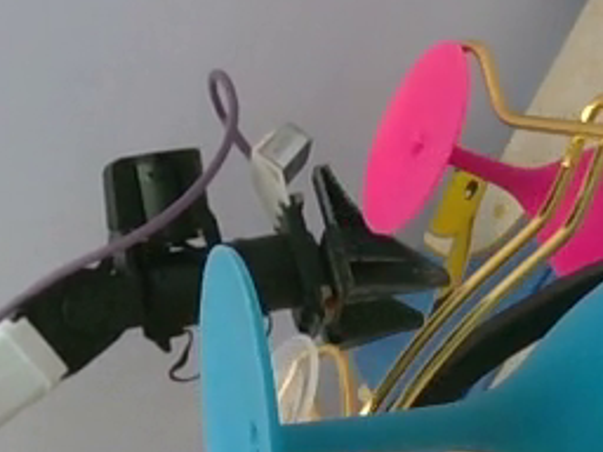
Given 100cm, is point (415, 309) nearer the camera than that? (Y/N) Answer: Y
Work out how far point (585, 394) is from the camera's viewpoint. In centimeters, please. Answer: 17.7cm
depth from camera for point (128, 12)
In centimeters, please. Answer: 83.9cm
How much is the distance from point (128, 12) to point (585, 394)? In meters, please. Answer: 0.727m
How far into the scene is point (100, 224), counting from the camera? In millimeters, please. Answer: 867mm
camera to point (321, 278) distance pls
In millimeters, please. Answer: 675mm
